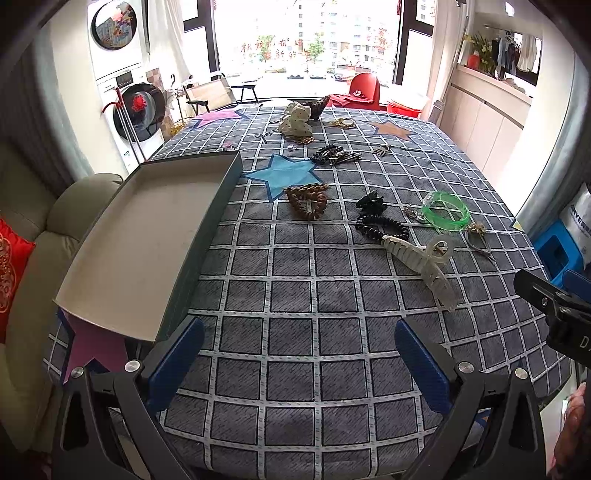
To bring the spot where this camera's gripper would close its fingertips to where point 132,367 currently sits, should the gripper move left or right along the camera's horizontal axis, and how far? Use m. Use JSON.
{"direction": "left", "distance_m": 0.061}

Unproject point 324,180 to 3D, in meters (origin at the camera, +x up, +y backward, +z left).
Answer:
(0.107, -0.324, -0.039)

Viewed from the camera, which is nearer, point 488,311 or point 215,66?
point 488,311

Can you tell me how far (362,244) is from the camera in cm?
24.6

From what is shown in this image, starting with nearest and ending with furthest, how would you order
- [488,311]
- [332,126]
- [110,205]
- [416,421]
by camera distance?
[416,421] → [488,311] → [110,205] → [332,126]

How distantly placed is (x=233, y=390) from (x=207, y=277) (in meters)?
0.117

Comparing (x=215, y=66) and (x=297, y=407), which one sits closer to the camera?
(x=297, y=407)

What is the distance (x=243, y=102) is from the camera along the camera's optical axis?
1.575 meters

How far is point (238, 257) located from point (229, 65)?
2.316 m

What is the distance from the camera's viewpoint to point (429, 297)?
205 mm

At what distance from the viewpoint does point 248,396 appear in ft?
0.504

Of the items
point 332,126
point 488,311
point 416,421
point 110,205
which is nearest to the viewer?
point 416,421

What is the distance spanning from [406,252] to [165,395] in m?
0.234

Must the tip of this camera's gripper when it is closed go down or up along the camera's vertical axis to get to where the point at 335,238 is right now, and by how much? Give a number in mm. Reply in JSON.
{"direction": "up", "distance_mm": 50}

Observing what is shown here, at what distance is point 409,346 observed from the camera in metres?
0.088

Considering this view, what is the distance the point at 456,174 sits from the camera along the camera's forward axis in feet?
1.179

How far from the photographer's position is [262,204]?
0.289 m

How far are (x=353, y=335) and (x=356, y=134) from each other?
425 mm

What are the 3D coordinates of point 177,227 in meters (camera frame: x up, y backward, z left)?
(0.033, -0.265, 0.156)

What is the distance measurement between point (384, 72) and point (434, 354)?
8.057ft

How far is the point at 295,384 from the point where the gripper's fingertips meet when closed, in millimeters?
76

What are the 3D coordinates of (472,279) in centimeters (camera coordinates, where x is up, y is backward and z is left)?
(-3.2, -21.5, -21.1)

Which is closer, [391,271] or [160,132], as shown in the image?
[391,271]

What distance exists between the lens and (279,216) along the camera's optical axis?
27.7 cm

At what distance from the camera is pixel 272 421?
14.1 centimetres

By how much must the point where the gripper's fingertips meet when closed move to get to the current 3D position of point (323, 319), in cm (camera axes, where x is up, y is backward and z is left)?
(-2.4, -6.5, -2.3)

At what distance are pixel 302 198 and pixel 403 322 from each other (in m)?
0.226
